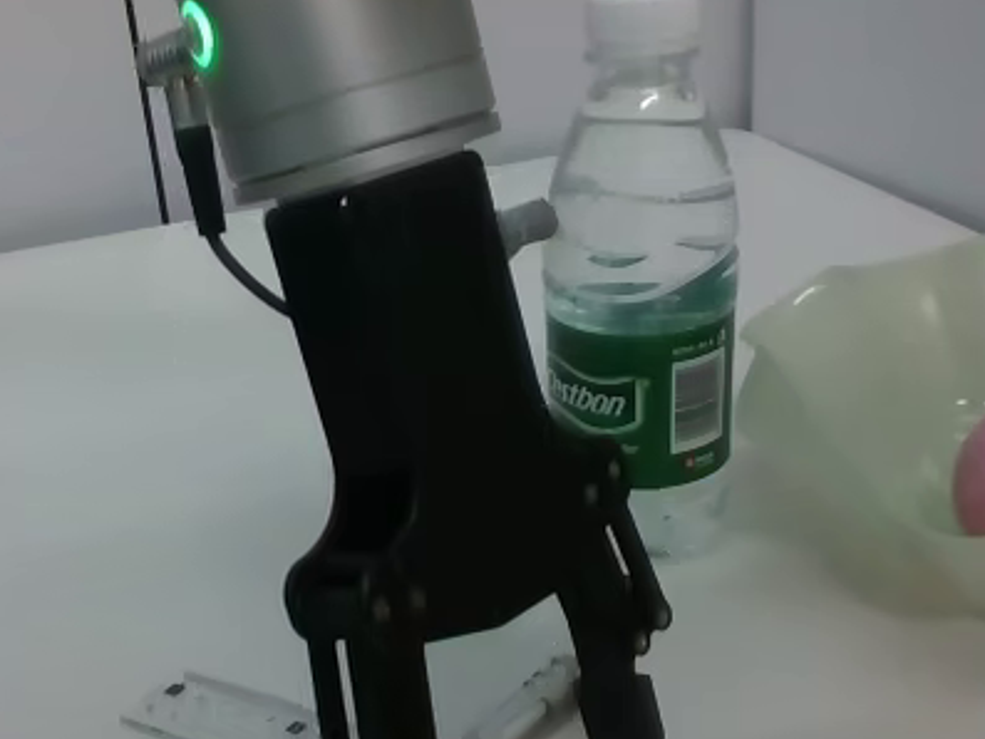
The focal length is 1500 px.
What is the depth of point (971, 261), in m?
0.548
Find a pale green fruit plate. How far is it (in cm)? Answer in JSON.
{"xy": [879, 365], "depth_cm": 53.1}
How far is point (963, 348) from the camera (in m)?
0.541
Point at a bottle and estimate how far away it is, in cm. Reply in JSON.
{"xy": [643, 259], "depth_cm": 44.3}
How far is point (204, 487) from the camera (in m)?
0.564
